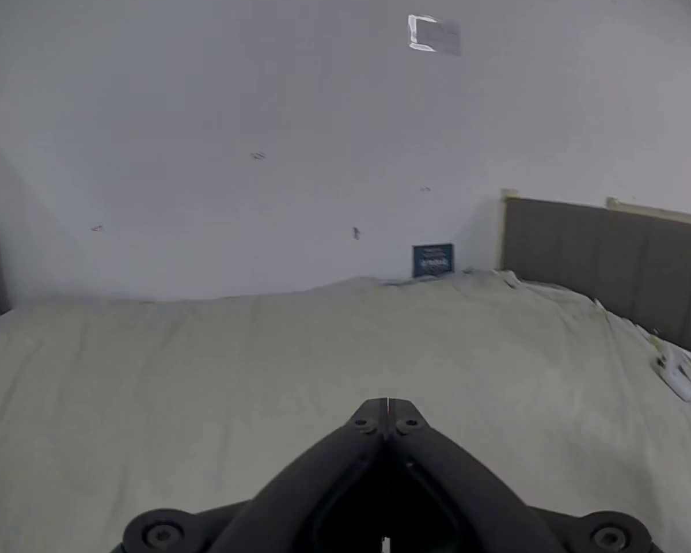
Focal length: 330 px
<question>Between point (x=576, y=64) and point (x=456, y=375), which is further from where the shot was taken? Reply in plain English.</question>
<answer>Point (x=576, y=64).</answer>
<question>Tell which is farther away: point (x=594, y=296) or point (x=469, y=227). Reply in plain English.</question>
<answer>Point (x=469, y=227) is further.</answer>
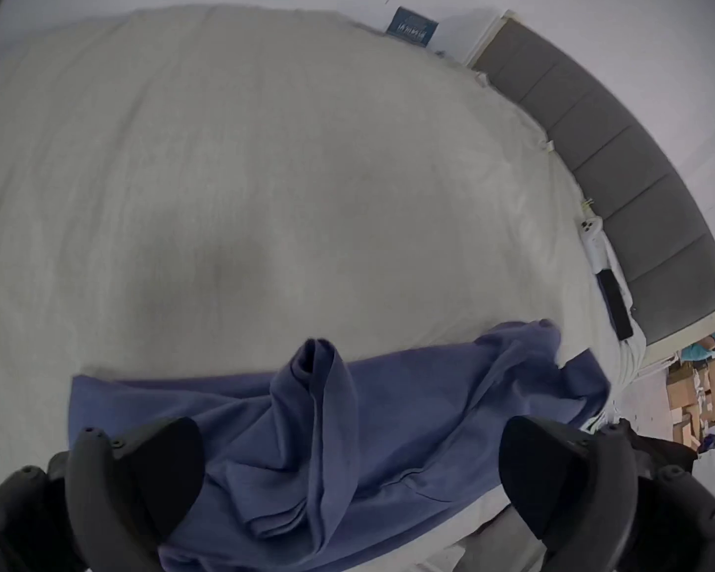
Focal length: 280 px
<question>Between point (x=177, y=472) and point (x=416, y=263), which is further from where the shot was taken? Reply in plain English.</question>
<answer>Point (x=416, y=263).</answer>
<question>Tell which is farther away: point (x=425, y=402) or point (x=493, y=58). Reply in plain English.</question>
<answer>Point (x=493, y=58) is further.</answer>
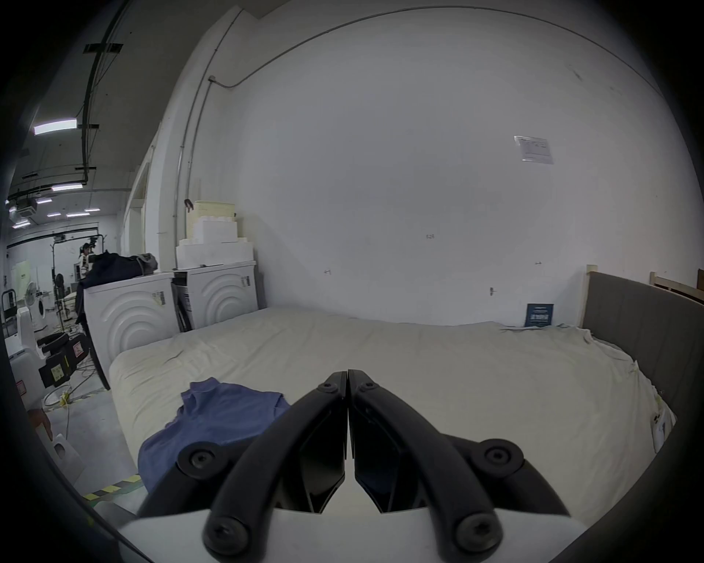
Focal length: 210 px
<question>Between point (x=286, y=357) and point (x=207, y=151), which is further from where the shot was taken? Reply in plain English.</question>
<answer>Point (x=207, y=151).</answer>
